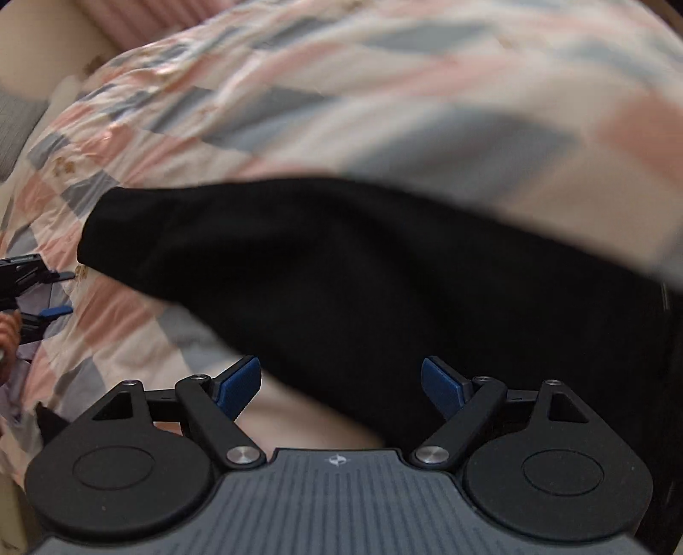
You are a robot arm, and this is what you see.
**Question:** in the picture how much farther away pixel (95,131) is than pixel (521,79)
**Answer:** Approx. 11.5 inches.

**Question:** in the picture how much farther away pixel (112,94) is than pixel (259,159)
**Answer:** Approx. 9.3 inches.

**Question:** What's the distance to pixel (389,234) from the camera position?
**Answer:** Approx. 9.7 inches.

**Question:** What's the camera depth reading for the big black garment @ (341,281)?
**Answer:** Approx. 9.9 inches.

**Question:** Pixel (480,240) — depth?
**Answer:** Approx. 8.7 inches.

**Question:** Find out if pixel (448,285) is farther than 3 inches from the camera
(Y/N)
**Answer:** Y.

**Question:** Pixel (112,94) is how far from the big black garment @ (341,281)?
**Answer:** Approx. 35.5 inches.

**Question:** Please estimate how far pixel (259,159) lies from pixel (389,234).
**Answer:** Approx. 8.2 inches.

